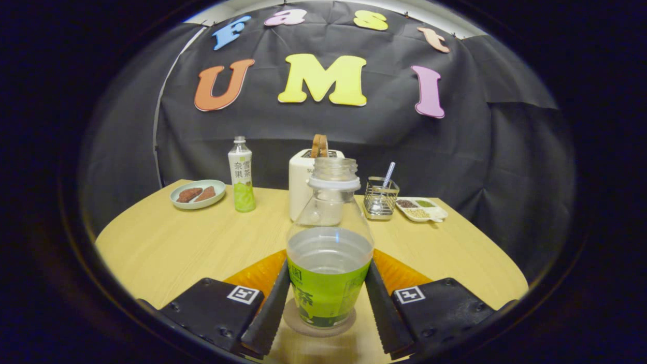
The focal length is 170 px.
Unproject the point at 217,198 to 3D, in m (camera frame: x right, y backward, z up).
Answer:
(-0.304, -0.411, -0.053)

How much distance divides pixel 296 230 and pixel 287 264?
37 mm

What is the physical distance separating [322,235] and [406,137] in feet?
2.063

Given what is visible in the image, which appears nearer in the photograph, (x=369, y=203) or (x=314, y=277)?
(x=314, y=277)

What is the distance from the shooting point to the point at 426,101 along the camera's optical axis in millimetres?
520

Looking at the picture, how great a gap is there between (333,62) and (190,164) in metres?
0.796

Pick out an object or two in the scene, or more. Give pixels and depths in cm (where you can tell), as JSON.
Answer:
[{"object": "divided tray", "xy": [421, 208], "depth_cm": 44.6}, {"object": "capped green tea bottle", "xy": [241, 175], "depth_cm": 36.1}, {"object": "wooden table", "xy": [164, 248]}, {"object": "wire basket", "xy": [382, 199]}, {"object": "uncapped clear bottle", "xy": [329, 299]}, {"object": "round coaster", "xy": [296, 322]}]

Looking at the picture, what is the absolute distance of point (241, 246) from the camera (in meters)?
0.267

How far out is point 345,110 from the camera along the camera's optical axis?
1.819 ft

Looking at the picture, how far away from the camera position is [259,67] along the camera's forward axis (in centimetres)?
48.1

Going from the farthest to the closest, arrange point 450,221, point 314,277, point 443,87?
point 443,87, point 450,221, point 314,277

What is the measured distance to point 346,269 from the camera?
0.087 metres

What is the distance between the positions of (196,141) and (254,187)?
387 millimetres

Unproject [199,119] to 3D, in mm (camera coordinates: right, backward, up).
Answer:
(-546, -529, 314)

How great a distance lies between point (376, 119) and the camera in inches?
22.12

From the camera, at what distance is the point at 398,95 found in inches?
20.63

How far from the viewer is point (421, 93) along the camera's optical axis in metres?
0.510

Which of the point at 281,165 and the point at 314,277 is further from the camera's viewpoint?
the point at 281,165
